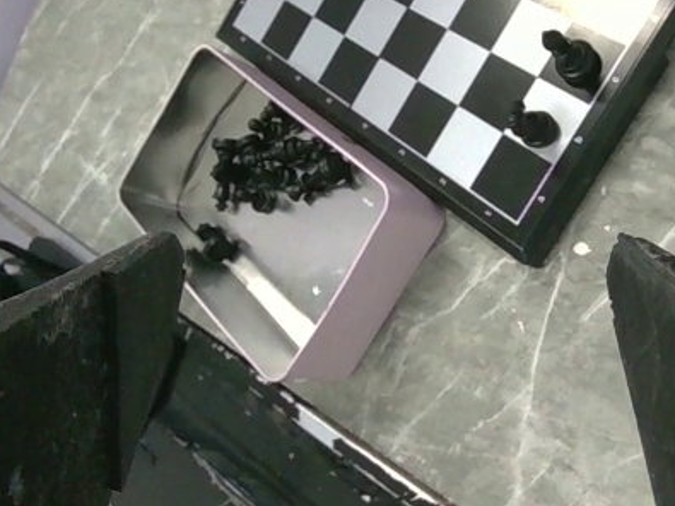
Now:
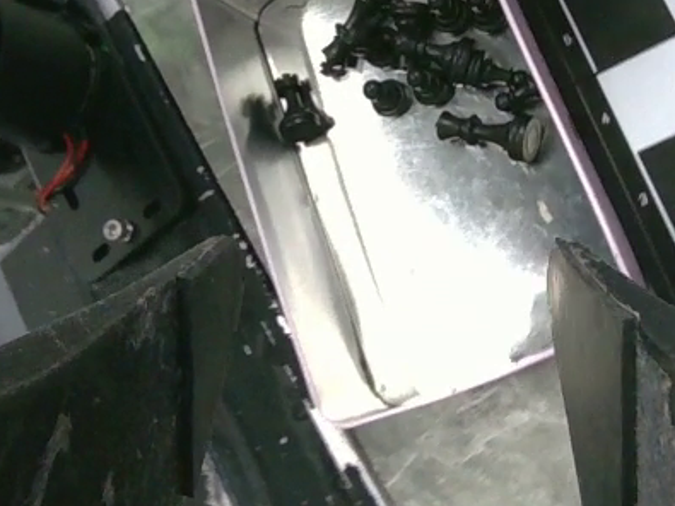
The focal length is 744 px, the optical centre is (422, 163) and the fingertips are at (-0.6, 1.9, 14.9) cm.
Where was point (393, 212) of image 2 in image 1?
[294, 263]
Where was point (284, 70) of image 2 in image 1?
[199, 223]
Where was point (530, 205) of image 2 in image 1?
[359, 204]
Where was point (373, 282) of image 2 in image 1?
[301, 314]
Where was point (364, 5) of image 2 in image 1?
[223, 156]
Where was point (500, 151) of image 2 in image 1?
[332, 187]
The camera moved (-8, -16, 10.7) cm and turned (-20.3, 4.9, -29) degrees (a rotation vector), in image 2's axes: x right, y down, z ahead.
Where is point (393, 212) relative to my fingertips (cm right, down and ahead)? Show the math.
Same point in image 1: (294, 263)
Lens distortion: small
Corrected for the turn = (294, 263) rotated by (20.3, -4.9, 29) degrees = (258, -90)
Parallax in y = -90 - 212 = -302 px
Pixels from centre = -90 - 163 = -253 px
Depth = (focal length * move down - pixels from centre * move ahead) / parallax = (744 * (-16) - (-253) * 10.7) / (-302) = (-11904 - (-2707.1)) / (-302) = -9196.9 / (-302) = 30.5 cm
Right of the camera = (x - centre x) * depth / focal length = (393 - 422) * 30.5 / 744 = -1.2 cm
Down from the camera = (y - centre y) * depth / focal length = (212 - 163) * 30.5 / 744 = 2.0 cm
From the fingertips = (right, down, depth) - fingertips = (-1.2, 2.0, 30.5) - (-0.6, 1.9, 14.9) = (-0.6, 0.1, 15.6) cm
Would the fingertips close on that exact spot? no
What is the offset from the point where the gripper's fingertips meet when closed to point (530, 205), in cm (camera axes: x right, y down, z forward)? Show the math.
Same point in image 1: (359, 204)
Lens distortion: small
Corrected for the turn = (359, 204) rotated by (20.3, -4.9, 29) degrees = (347, -112)
Parallax in y = -112 - 205 = -317 px
Pixels from centre = -112 - 163 = -275 px
Depth = (focal length * move down - pixels from centre * move ahead) / parallax = (744 * (-16) - (-275) * 10.7) / (-317) = (-11904 - (-2942.5)) / (-317) = -8961.5 / (-317) = 28.3 cm
Right of the camera = (x - centre x) * depth / focal length = (530 - 422) * 28.3 / 744 = 4.1 cm
Down from the camera = (y - centre y) * depth / focal length = (205 - 163) * 28.3 / 744 = 1.6 cm
From the fingertips = (right, down, depth) - fingertips = (4.1, 1.6, 28.3) - (-0.6, 1.9, 14.9) = (4.7, -0.3, 13.4) cm
Would the fingertips close on that exact spot? no
